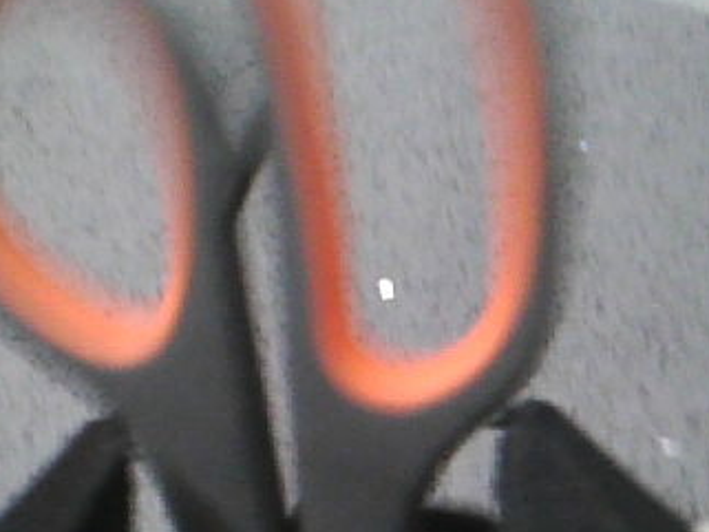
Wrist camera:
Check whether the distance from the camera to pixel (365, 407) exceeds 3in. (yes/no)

Yes.

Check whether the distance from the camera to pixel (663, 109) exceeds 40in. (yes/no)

No.

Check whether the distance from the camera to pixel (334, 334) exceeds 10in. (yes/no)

No.

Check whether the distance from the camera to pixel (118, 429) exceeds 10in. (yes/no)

No.

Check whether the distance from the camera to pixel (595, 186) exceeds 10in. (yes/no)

Yes.

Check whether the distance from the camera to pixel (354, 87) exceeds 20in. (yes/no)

No.

